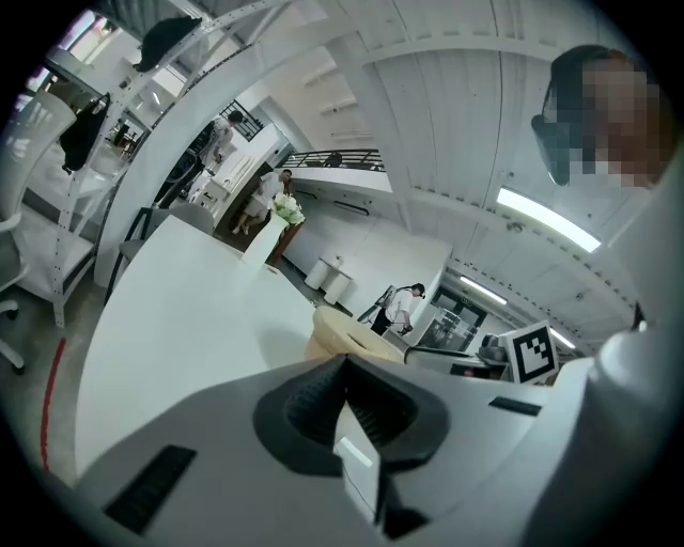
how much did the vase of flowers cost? The photo can't tell me what the flowers or vase cost.
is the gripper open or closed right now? Mostly closed, fingertips nearly together
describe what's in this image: A fisheye wrist view shows a gripper by a white table with white flowers on it, in a bright white room with several people, shelving and ceiling lights.
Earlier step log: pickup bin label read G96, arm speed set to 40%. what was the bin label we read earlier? The bin label was G96.
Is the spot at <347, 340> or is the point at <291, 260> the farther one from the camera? The point at <291, 260>.
